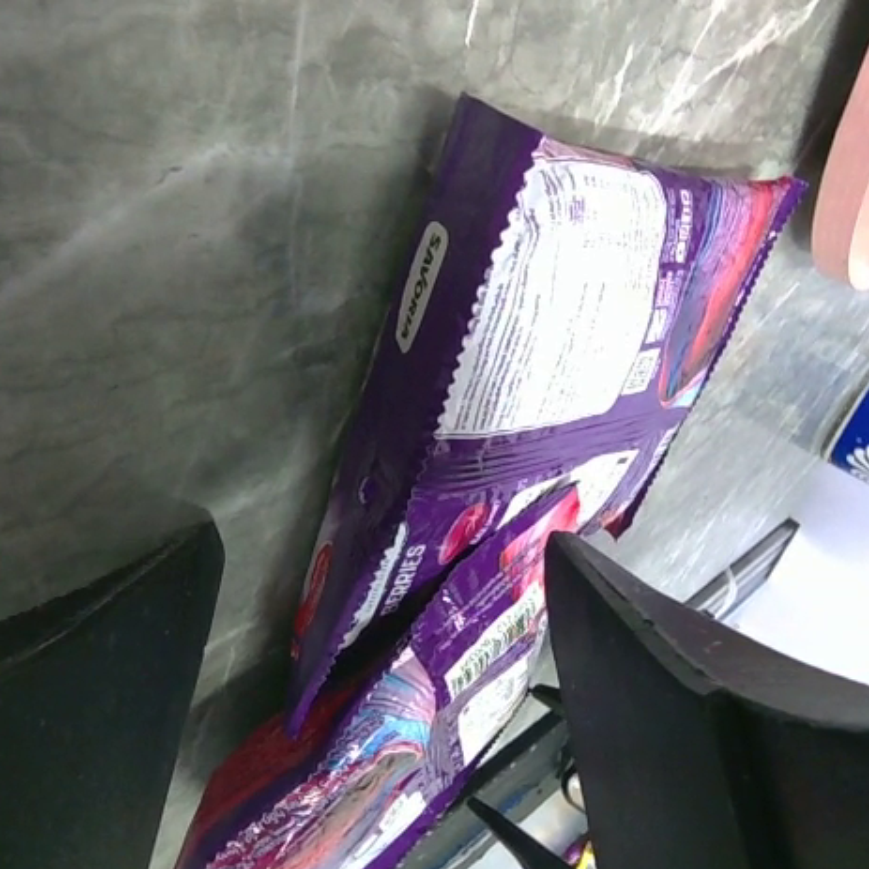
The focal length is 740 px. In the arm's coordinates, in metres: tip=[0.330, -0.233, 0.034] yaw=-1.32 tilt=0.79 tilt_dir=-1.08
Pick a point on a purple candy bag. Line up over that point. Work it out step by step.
Purple candy bag: pixel (346, 796)
Spot straight below the gripper: (373, 540)
Gap right in the image ≈ -0.019 m
Gap up in the image ≈ -0.070 m
Image right, in the arm's axes = (cos(yaw), sin(yaw)) = (cos(-1.32), sin(-1.32)) = (0.248, -0.969)
Image up, in the arm's axes = (-sin(yaw), cos(yaw)) = (0.969, 0.248)
Move = gap right × image right + gap up × image up = -0.019 × (0.248, -0.969) + (-0.070) × (0.969, 0.248) = (-0.073, 0.001) m
Target = tip + move = (0.330, -0.233) + (-0.073, 0.001) = (0.257, -0.232) m
Length of the move = √((-0.073)² + 0.001²) = 0.073 m
Lined up before the move (within 0.02 m)? 0.073 ≥ 0.02, so no
